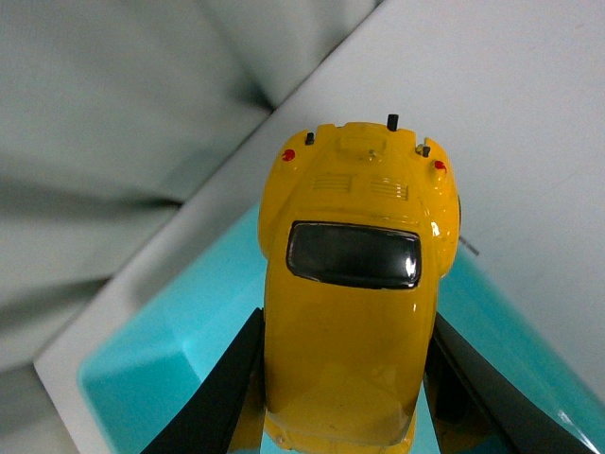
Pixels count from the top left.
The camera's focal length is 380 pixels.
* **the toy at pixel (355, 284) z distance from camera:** 0.074 metres
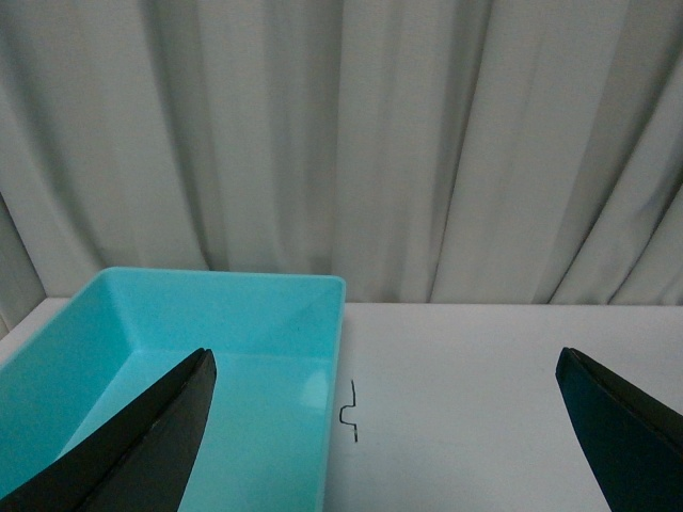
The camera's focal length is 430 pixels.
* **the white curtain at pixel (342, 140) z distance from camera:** 0.422 metres
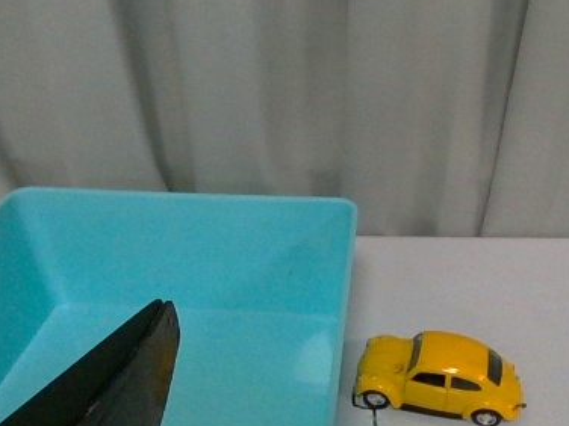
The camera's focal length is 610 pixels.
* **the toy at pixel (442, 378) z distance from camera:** 0.367 metres
